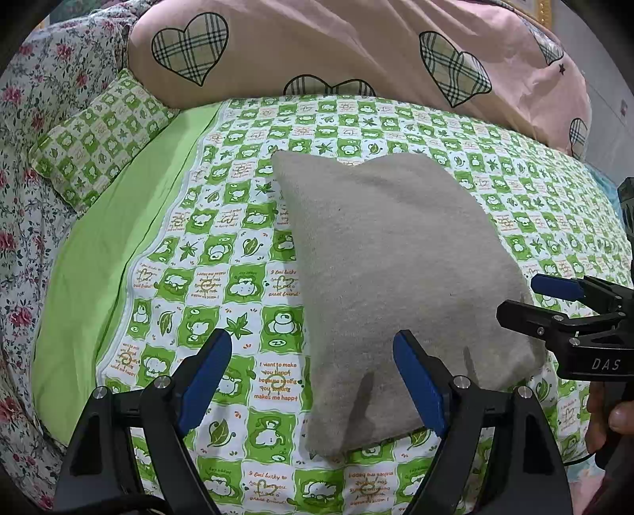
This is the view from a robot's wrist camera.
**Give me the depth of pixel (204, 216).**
29.3 cm

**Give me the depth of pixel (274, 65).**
36.7 cm

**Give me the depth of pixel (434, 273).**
17.6 cm

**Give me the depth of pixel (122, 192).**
34.2 cm

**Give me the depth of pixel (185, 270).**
24.7 cm

